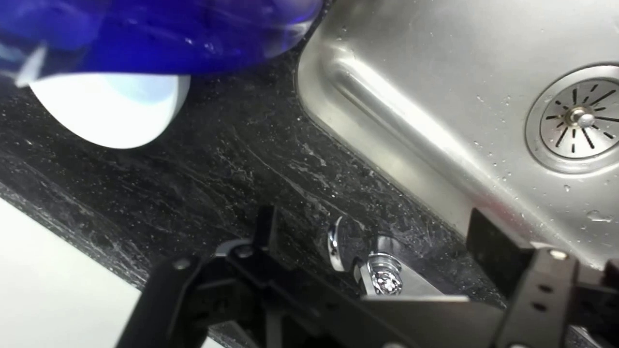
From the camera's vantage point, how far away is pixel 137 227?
10.07 inches

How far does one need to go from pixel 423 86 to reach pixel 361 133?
0.340 ft

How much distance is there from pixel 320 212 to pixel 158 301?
0.21 metres

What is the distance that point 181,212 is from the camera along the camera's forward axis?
288mm

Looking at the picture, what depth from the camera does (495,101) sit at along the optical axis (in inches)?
14.35

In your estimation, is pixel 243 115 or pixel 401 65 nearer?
pixel 243 115

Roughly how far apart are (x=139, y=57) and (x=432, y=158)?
32.6 cm

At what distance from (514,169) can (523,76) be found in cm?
10.0

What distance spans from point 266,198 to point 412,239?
0.416ft

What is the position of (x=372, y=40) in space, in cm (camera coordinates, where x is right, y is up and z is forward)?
(6.3, 13.6, 35.5)

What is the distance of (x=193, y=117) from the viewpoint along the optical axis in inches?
11.12

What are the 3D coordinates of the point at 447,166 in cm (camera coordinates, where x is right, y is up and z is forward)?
(14.6, 0.9, 37.7)

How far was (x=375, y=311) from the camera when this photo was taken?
94mm

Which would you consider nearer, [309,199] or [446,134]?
[309,199]

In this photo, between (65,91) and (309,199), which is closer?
(65,91)

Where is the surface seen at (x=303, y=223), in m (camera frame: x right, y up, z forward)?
(-0.005, -0.042, 0.309)

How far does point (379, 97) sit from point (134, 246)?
257 mm

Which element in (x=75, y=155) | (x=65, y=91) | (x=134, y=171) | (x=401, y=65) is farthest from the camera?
(x=401, y=65)

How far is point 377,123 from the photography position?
357 millimetres

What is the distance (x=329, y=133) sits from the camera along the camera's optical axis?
0.27m

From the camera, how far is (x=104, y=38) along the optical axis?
0.279 ft

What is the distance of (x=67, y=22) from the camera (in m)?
0.08

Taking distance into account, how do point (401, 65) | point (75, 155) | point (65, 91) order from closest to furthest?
1. point (65, 91)
2. point (75, 155)
3. point (401, 65)
